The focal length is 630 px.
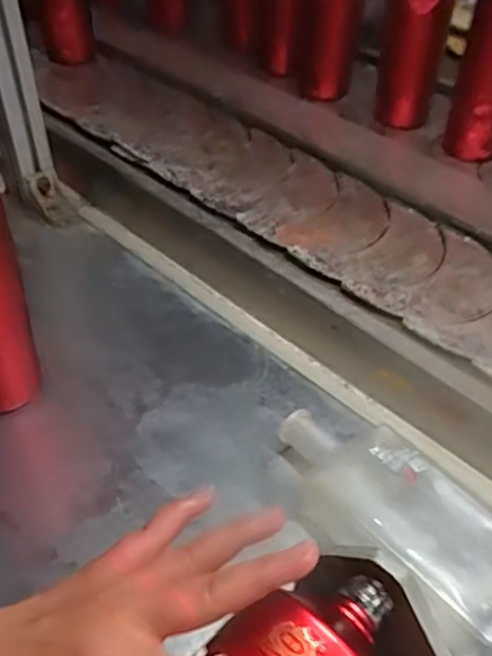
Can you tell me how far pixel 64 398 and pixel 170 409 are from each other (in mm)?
98

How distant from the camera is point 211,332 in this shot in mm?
675

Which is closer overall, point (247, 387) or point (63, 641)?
point (63, 641)

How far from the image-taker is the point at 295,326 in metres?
0.71

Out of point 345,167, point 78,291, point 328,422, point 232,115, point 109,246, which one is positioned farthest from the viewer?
point 232,115

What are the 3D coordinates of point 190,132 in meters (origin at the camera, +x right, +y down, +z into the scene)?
(-0.081, -0.276, 1.017)

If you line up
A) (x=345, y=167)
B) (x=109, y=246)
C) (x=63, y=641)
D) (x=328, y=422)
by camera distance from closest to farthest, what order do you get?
(x=63, y=641), (x=328, y=422), (x=109, y=246), (x=345, y=167)

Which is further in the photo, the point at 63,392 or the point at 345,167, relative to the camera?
the point at 345,167

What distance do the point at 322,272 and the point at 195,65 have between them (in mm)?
942

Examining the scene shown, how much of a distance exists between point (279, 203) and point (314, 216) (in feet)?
0.17

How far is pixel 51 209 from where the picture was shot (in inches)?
33.76

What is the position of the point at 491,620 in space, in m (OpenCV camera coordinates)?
(0.156, 0.186, 0.368)

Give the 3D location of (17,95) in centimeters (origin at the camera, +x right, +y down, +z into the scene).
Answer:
(-45.2, -43.9, 137.6)

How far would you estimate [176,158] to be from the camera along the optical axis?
0.95 meters

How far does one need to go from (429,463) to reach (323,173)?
52.6cm

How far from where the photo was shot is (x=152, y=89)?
3.841 feet

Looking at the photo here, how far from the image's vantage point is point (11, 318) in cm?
51.8

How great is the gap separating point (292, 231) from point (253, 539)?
53.1cm

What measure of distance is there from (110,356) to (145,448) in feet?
0.43

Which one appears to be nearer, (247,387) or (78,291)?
(247,387)

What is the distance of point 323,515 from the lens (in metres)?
0.45

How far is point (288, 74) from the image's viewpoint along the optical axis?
1.20 m

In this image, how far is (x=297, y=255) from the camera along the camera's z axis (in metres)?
0.72
